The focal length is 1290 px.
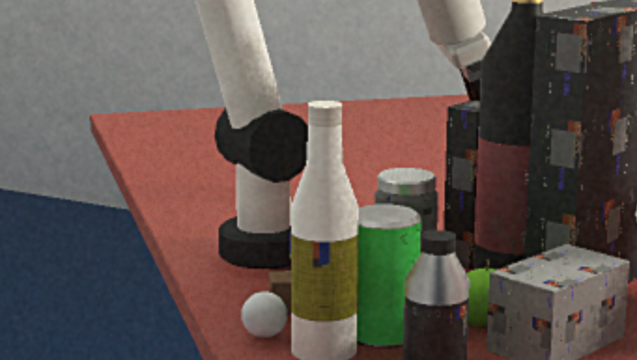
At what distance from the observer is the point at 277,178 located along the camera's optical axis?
4.546 ft

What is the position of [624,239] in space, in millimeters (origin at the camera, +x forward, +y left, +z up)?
(1333, -318, -62)

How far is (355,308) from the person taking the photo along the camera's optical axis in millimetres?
1166

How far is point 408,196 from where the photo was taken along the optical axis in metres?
1.301

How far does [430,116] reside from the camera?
7.034ft

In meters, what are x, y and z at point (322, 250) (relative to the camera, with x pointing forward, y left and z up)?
(1.130, -0.003, -0.062)

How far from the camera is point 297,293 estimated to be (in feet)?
3.781

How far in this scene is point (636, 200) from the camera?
133.8 cm

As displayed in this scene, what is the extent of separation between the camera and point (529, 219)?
1271 millimetres

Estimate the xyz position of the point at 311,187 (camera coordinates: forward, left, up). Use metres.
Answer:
(1.127, 0.006, -0.007)

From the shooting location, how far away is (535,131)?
1.247 meters

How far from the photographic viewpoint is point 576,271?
3.827 feet
